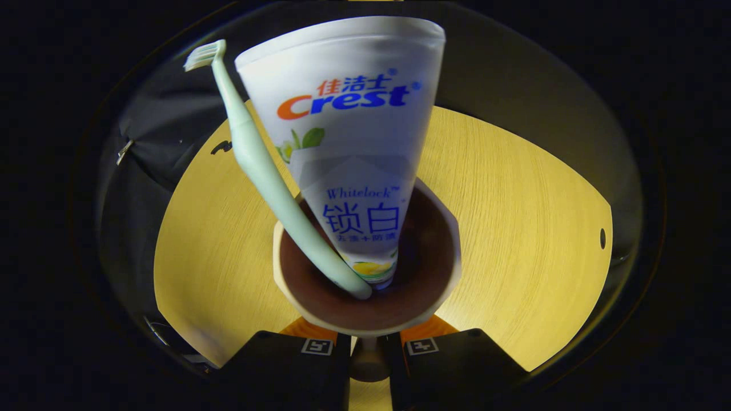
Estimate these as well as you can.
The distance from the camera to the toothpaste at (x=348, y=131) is 1.6 in.
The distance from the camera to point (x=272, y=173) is 2.4 in.
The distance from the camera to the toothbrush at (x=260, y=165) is 2.2 in.
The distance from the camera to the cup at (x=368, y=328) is 2.7 in.
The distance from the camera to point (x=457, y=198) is 9.1 in.
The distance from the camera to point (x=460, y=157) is 10.0 in.
